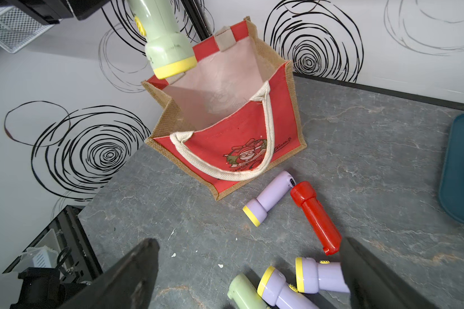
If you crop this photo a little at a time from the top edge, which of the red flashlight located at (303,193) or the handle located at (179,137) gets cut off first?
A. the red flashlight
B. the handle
B

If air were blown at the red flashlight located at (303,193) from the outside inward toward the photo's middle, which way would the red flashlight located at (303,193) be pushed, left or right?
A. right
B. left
B

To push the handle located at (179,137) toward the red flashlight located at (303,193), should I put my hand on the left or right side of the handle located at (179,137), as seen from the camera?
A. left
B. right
A

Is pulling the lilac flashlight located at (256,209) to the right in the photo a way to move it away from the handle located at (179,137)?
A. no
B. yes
B

